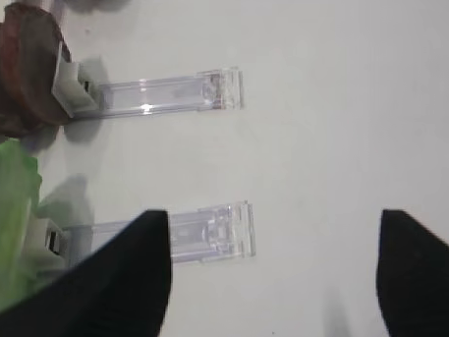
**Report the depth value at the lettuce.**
~11.4 in

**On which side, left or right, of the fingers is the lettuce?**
Left

